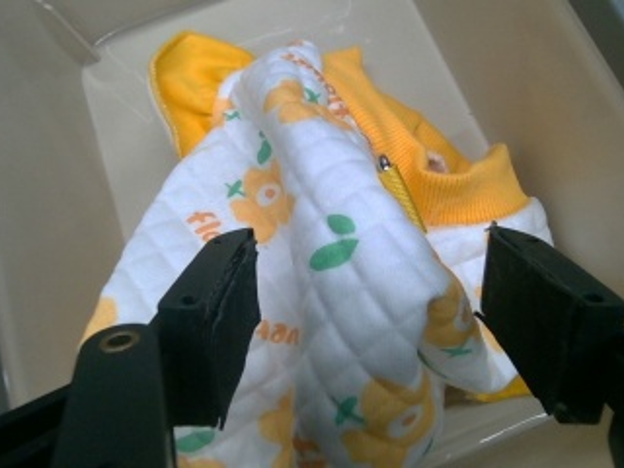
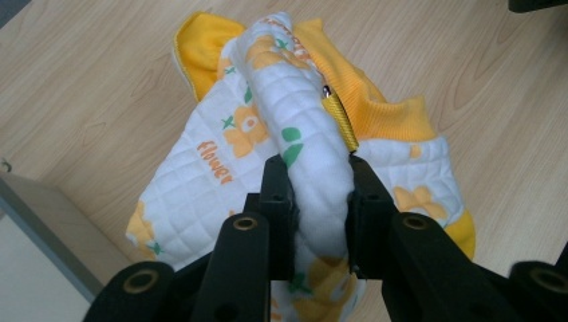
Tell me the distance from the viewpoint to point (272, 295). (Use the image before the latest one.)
13.2 cm
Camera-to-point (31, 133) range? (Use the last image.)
29.8 cm
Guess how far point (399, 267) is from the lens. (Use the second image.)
6.8 cm
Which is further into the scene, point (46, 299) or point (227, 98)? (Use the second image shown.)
Point (46, 299)
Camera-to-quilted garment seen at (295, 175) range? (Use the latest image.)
8.6 cm
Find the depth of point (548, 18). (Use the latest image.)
29.5 cm
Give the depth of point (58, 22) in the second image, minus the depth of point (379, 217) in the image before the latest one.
23.6 cm
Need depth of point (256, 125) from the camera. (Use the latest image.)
12.6 cm
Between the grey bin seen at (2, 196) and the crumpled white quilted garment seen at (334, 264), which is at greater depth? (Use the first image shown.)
The grey bin
